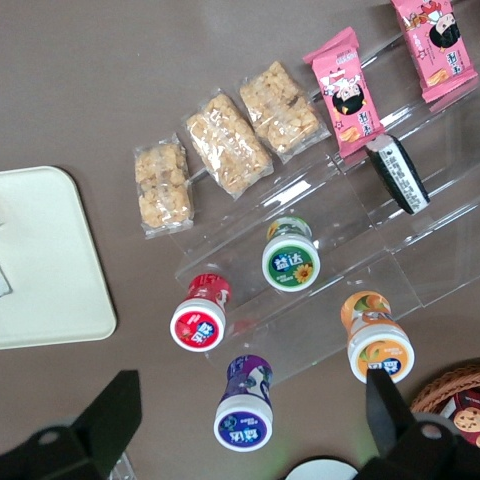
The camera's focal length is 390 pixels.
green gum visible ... Yes.
